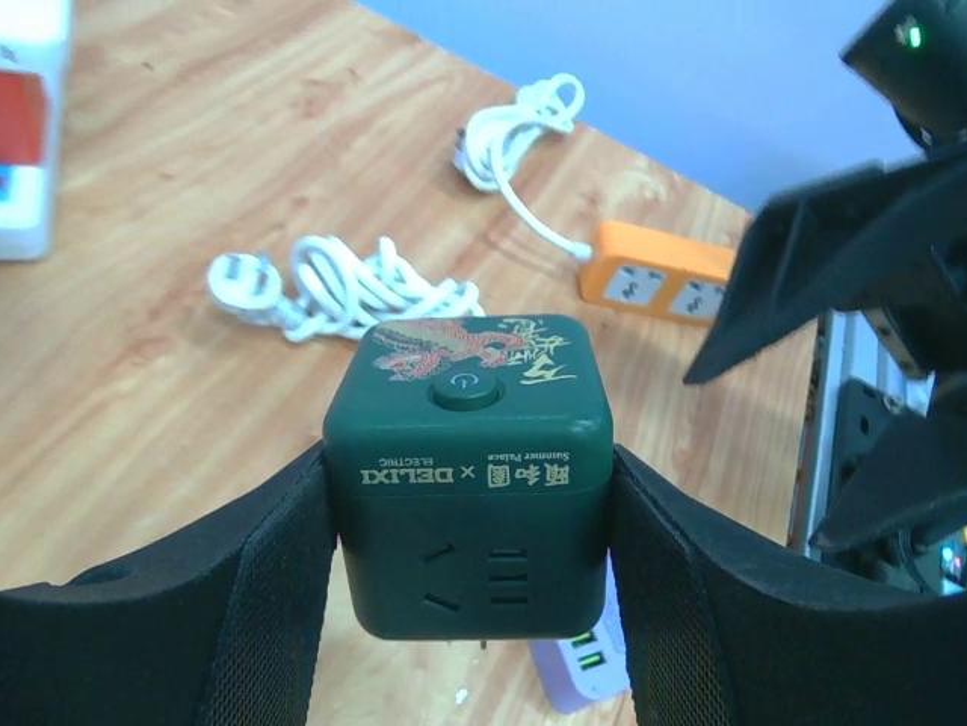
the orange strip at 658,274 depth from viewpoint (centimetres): 43
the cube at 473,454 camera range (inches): 5
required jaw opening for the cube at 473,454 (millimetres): 54
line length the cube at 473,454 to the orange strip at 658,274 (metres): 0.34
